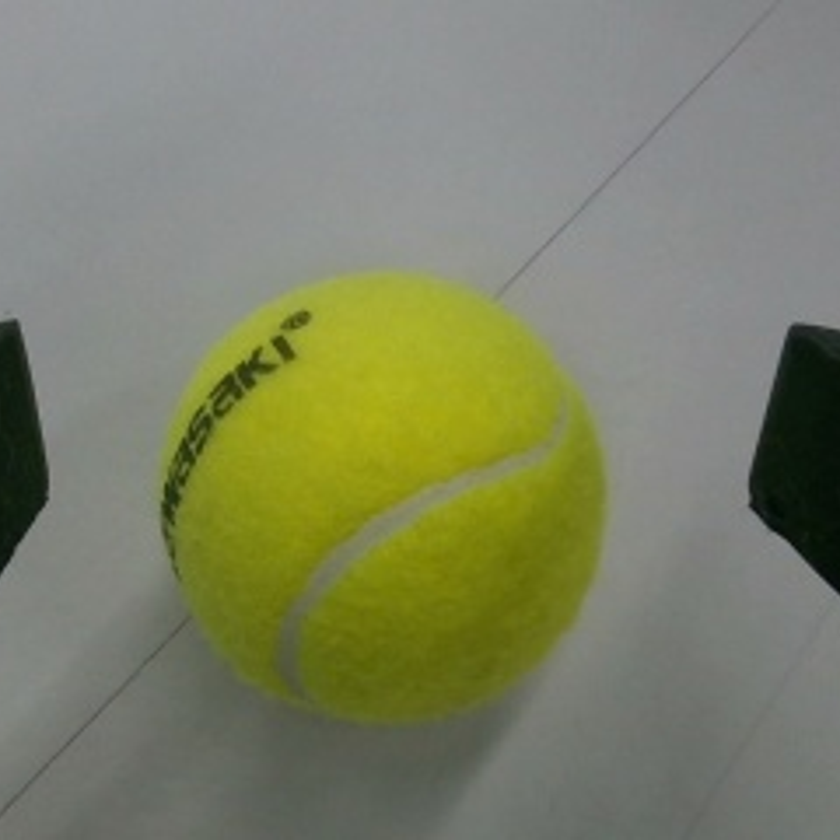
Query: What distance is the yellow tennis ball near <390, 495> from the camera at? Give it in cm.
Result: ~8.6 cm
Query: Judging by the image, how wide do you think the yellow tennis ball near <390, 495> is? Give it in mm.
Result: ~57 mm
